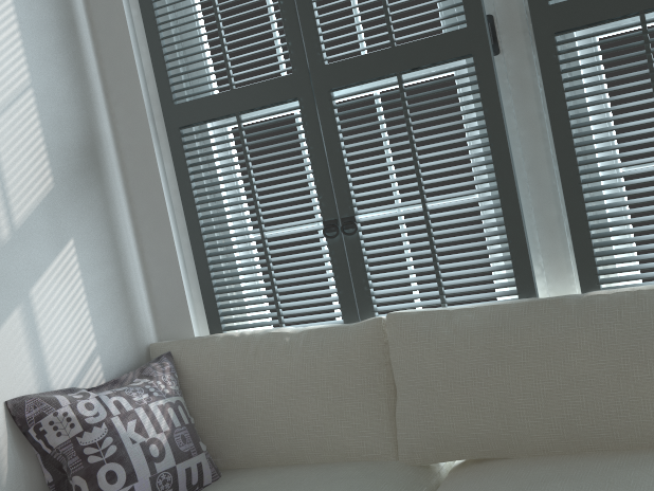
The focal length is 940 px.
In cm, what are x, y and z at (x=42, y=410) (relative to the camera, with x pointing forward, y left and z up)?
(204, 63, -36)

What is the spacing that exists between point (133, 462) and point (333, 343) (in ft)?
1.80

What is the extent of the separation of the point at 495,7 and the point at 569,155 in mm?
371

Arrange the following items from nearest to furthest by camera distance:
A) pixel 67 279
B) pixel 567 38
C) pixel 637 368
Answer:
pixel 637 368 < pixel 567 38 < pixel 67 279

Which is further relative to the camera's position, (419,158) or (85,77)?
(85,77)

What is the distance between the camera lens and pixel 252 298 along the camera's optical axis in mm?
2533

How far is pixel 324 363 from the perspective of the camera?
2252 mm

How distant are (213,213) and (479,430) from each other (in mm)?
911

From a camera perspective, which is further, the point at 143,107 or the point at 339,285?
the point at 143,107

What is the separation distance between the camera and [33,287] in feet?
7.02

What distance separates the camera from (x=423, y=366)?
7.02 feet

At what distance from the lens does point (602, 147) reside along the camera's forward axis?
2.05 m

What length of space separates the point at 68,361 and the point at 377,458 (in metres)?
0.77

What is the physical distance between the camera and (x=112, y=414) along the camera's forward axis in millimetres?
2101

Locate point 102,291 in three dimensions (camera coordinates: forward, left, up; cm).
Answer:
(237, 58, -12)

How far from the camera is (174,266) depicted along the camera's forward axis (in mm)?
2524

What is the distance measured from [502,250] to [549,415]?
0.38 m

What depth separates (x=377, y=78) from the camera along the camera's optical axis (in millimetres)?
2203

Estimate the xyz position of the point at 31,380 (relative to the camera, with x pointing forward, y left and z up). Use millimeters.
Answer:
(2088, 672, -307)

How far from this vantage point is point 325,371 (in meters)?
2.25

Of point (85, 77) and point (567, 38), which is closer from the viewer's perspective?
point (567, 38)

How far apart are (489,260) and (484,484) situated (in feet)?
1.66

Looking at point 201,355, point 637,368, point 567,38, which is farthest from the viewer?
point 201,355
